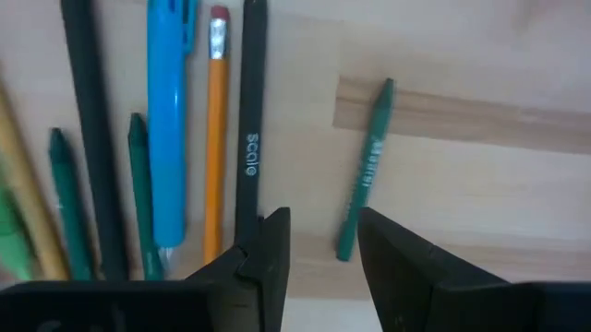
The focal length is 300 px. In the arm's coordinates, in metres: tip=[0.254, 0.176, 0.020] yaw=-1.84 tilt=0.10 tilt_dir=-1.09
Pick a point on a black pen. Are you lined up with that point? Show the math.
Black pen: pixel (250, 121)
Spot straight below the gripper: (313, 186)
Offset right in the image ≈ -0.027 m
Offset up in the image ≈ 0.032 m
Image right, in the arm's axes = (cos(yaw), sin(yaw)) = (cos(-1.84), sin(-1.84)) = (-0.266, -0.964)
Image up, in the arm's axes = (-sin(yaw), cos(yaw)) = (0.964, -0.266)
Move = offset right × image right + offset up × image up = -0.027 × (-0.266, -0.964) + 0.032 × (0.964, -0.266) = (0.038, 0.018) m
Goal = tip + move = (0.254, 0.176) + (0.038, 0.018) = (0.292, 0.194) m
Distance to move = √(0.038² + 0.018²) = 0.042 m
Lined up (within 0.02 m)? 0.042 ≥ 0.02, so no
